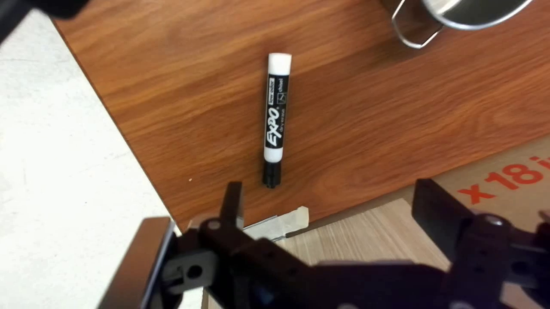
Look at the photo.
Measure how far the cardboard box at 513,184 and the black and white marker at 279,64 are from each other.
24.3 centimetres.

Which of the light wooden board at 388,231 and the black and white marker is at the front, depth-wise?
The black and white marker.

